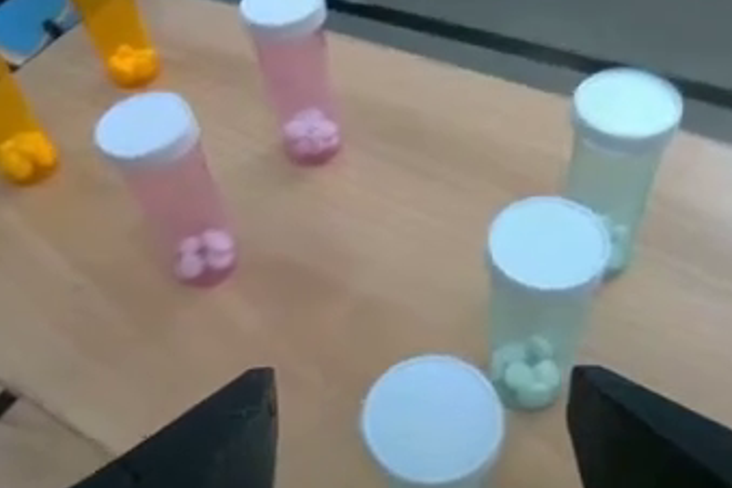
### does the tool need to go right to center on the pink bottle at (145, 130)
nope

### Identify whether the end effector should move up or down in the wrist image to point at the white cap at (432, 407). Tell me briefly.
Down, as the camera sees it.

### What's the remaining forward stroke to the pink bottle at (145, 130)? I need it in m. Roughly is fine. Tell me briefly.
Close to 0.09 m.

### Camera frame question: should the TCP go up or down to point at the pink bottle at (145, 130)? Tell me briefly.
Looks like up.

### In the direction the gripper is pointing, how far off is the white cap at (432, 407)? I need it in m. Roughly is fine. Tell me briefly.
I'd say 0.02 m.

